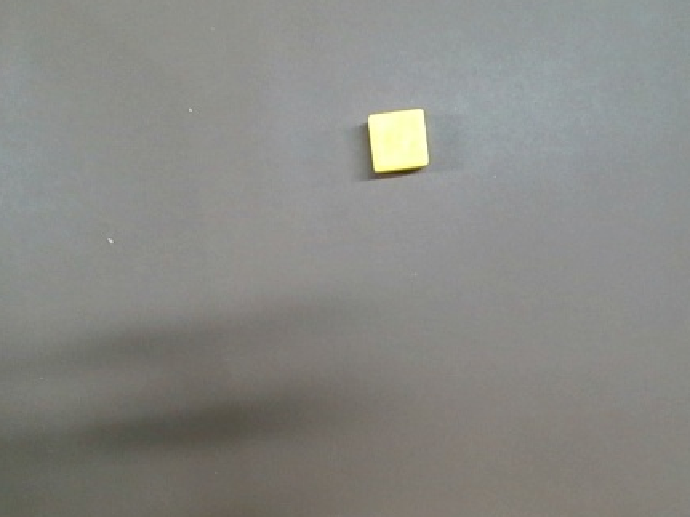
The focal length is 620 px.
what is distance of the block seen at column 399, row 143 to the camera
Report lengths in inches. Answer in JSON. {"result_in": 21.7}
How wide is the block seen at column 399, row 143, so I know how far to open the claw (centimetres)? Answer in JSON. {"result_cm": 5.4}
